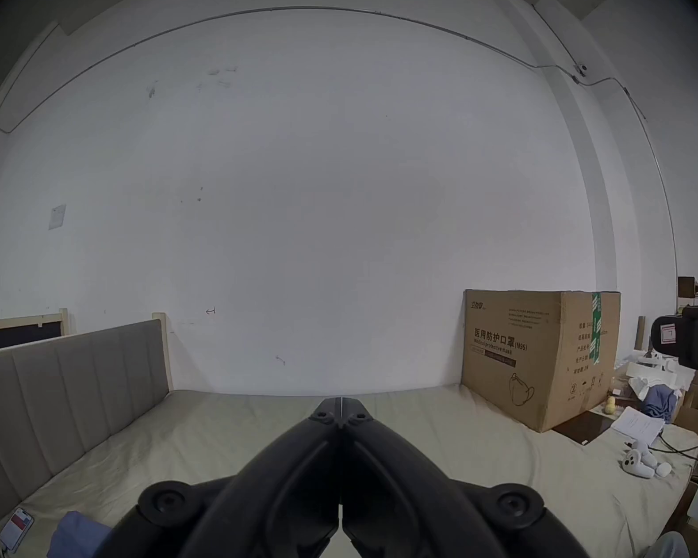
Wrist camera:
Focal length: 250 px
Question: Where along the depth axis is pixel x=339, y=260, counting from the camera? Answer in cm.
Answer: 114.4 centimeters

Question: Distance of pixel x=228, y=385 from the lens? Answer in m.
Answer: 1.044 meters

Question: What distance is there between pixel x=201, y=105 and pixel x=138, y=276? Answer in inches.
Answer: 40.7 inches

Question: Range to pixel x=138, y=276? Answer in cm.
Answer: 99.9 centimeters

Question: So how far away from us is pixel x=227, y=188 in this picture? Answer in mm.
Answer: 1086 millimeters

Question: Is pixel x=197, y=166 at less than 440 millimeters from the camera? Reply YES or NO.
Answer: NO

